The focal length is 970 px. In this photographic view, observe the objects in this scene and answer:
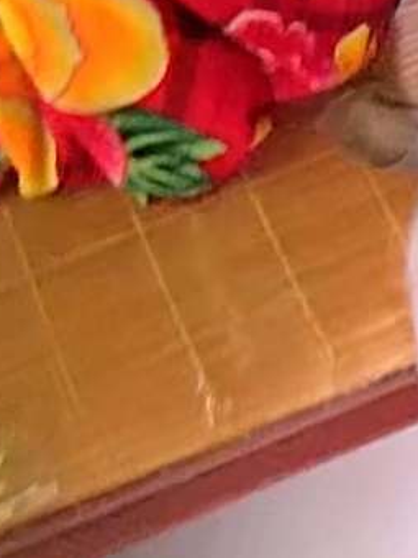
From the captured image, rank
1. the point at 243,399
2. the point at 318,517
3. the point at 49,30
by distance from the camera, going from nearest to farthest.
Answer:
the point at 49,30, the point at 243,399, the point at 318,517

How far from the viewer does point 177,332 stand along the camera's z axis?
66.4 centimetres

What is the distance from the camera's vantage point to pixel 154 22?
1.881 feet

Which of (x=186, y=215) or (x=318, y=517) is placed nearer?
(x=186, y=215)

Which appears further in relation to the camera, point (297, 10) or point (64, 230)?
point (64, 230)

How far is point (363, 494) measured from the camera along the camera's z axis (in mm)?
1278

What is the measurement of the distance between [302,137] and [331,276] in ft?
0.327

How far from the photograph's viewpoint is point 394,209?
67.5cm

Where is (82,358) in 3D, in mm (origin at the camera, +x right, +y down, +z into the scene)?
(-84, 52, 669)

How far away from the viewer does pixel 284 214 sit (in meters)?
0.679

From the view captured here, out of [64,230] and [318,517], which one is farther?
[318,517]

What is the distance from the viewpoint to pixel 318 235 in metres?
0.678

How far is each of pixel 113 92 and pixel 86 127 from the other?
0.031m

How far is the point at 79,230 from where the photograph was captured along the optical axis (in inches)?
26.73

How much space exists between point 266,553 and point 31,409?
26.94 inches

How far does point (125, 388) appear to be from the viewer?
2.184 ft

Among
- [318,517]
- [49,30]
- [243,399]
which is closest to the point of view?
[49,30]

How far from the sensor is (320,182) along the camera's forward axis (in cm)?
67.7

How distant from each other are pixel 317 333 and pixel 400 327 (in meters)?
0.057

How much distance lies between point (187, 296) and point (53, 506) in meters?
0.157

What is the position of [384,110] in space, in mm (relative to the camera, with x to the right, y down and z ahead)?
(126, -120, 684)

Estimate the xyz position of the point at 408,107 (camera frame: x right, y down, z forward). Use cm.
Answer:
(14.4, -12.2, 68.4)

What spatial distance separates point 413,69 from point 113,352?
30.1 cm
